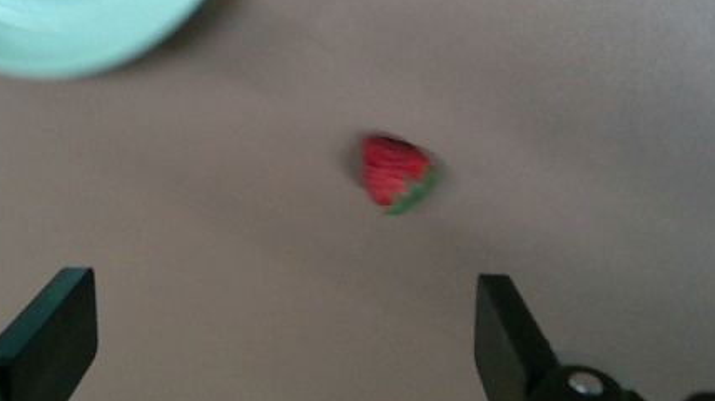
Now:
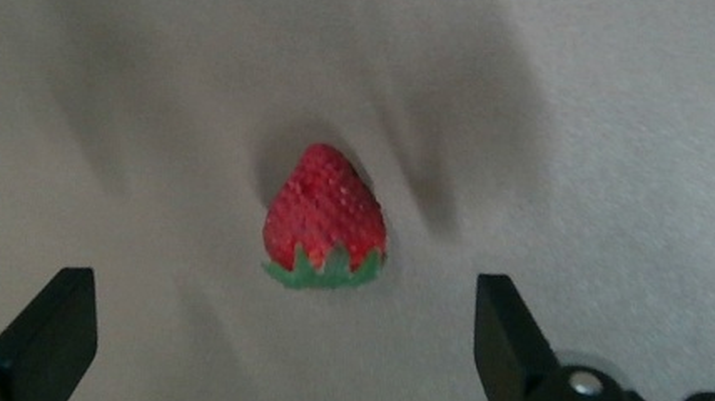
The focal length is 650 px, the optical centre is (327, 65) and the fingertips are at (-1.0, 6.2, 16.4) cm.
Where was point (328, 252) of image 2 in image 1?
[403, 184]
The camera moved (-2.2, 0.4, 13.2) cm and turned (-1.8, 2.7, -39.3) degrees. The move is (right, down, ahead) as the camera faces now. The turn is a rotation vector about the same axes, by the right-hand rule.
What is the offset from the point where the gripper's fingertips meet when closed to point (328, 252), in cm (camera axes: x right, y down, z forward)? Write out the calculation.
Match in image 1: (403, 184)
Lens distortion: small
With the camera's turn undone = (403, 184) rotated by (1.8, -2.7, 39.3) degrees = (289, 175)
Disparity in y = 175 - 252 = -77 px
Pixels from centre = 175 - 65 = 110 px
Depth = (focal length * move down - pixels from centre * move ahead) / disparity = (650 * 0.4 - 110 * 13.2) / (-77) = (260 - 1452) / (-77) = -1192 / (-77) = 15.5 cm
Right of the camera = (x - centre x) * depth / focal length = (328 - 327) * 15.5 / 650 = 0.0 cm
Down from the camera = (y - centre y) * depth / focal length = (252 - 65) * 15.5 / 650 = 4.5 cm
From the fingertips = (right, down, depth) - fingertips = (0.0, 4.5, 15.5) - (-1.0, 6.2, 16.4) = (1.0, -1.7, -0.9) cm
Between the fingers? no
